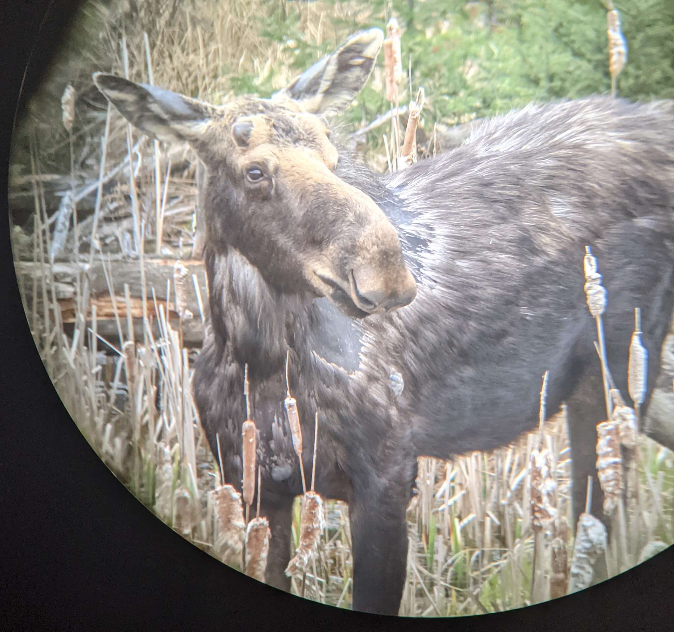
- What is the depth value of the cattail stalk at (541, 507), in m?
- 1.66 meters
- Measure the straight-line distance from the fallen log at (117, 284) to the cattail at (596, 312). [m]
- 0.93 meters
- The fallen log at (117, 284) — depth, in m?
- 1.69 meters
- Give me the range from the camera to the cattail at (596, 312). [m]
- 1.65 meters
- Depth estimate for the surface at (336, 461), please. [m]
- 1.67 meters
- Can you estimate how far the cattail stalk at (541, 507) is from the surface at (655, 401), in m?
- 0.30 meters
